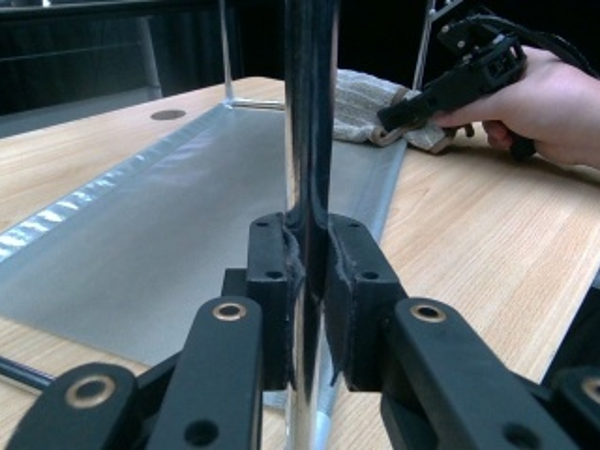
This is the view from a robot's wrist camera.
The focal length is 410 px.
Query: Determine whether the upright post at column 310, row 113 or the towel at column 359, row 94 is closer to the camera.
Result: Measured from the camera, the closer of the upright post at column 310, row 113 and the towel at column 359, row 94 is the upright post.
